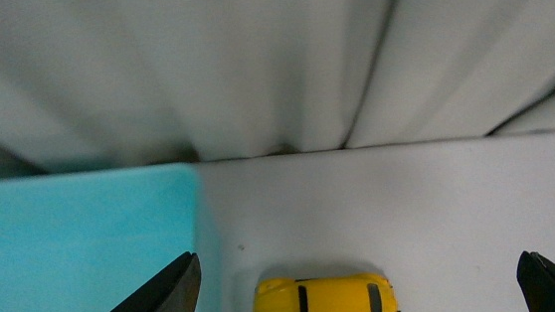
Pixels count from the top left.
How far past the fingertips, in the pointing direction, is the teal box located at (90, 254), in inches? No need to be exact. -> 6 in
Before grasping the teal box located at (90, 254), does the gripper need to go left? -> yes
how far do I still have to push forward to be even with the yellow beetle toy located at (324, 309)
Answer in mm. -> 102 mm
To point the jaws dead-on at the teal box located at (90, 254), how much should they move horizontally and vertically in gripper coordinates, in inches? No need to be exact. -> left: 7 in; down: 5 in
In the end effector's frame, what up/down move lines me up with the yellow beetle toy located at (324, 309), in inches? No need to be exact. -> down: 5 in
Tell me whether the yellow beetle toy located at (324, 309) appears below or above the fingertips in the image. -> below
